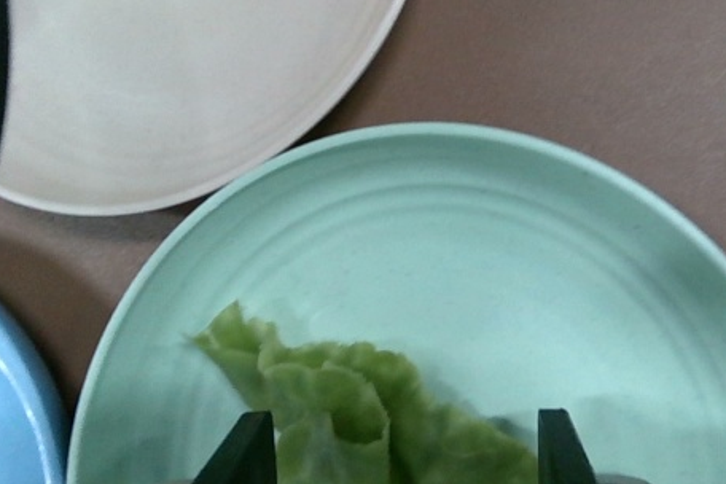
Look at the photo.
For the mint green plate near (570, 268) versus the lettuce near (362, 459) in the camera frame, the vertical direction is up.
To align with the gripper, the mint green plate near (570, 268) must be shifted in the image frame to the left.
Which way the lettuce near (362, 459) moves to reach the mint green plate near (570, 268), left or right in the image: right.
